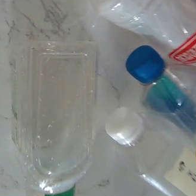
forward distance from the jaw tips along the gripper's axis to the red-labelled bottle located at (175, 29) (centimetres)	11.8
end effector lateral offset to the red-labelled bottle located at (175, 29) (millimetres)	right by 72
